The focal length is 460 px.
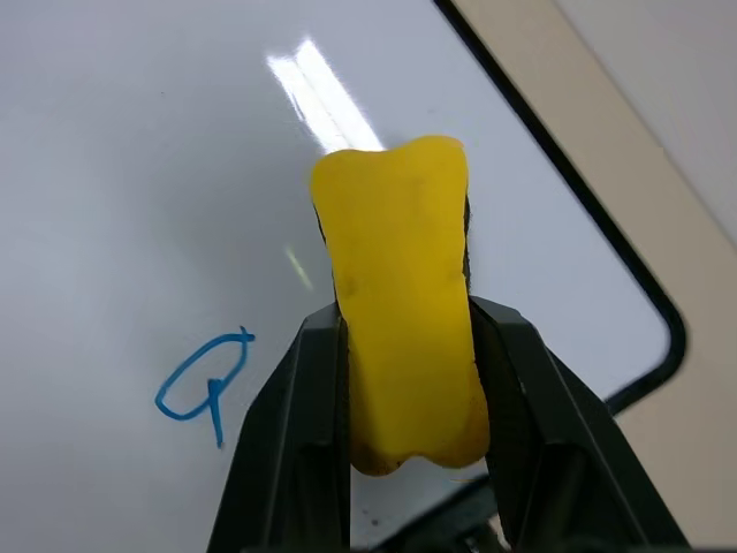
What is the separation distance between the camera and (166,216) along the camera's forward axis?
13.4 cm

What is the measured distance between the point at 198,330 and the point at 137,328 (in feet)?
0.060

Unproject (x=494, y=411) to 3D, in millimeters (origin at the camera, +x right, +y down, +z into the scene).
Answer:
(23, 24, 79)

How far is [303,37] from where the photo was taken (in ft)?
0.440

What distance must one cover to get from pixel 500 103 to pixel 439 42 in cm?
2.6

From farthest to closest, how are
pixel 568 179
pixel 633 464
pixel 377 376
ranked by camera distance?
pixel 568 179
pixel 377 376
pixel 633 464

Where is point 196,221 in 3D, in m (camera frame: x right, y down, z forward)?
(-0.049, -0.016, 0.133)

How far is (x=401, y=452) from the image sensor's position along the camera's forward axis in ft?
0.266

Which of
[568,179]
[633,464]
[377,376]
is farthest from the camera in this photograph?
[568,179]

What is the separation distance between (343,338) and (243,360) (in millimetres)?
58

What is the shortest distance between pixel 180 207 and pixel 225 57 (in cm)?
4.7

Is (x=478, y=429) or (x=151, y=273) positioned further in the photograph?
(x=151, y=273)

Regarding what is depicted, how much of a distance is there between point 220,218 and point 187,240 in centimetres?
1.2

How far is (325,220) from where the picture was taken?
9.5 cm

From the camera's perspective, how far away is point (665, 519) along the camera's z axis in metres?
0.056

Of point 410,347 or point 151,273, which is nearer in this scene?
point 410,347

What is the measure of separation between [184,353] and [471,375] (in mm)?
86

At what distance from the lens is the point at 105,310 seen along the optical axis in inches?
5.24

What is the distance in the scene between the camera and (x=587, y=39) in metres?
0.151

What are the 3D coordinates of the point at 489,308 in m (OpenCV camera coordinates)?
(0.025, 0.006, 0.091)

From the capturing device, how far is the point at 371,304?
3.45 inches

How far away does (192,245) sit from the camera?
133mm

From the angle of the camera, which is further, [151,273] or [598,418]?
[151,273]
